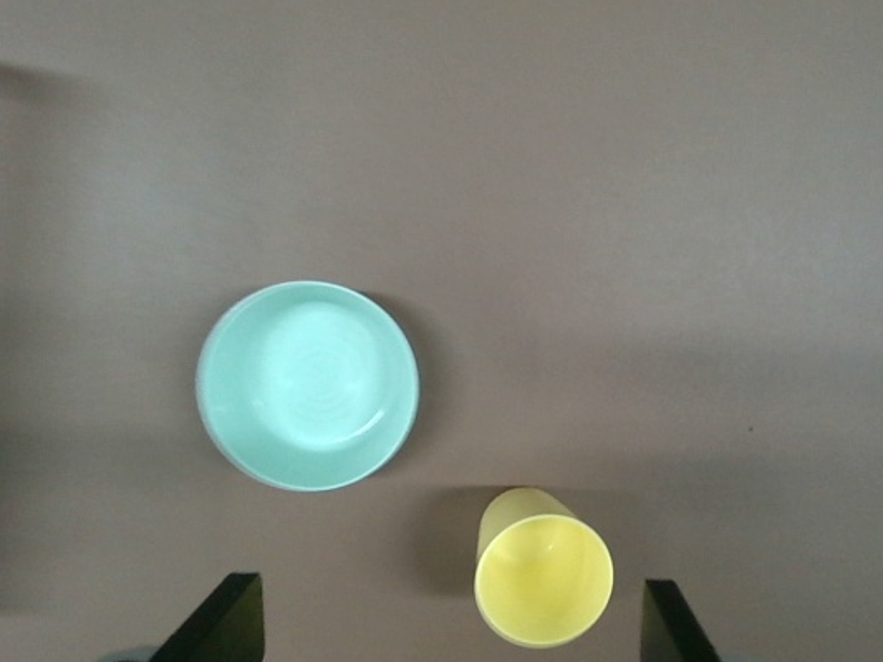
(1) Any idea how wide the mint-green bowl is?
Solution: 124 millimeters
(2) In three-dimensional space, how far apart are the yellow cup at [542, 571] and the mint-green bowl at [307, 384]?
Solution: 193 millimeters
(3) Tell me the distance between the camera and the yellow cup.
Solution: 417 millimeters
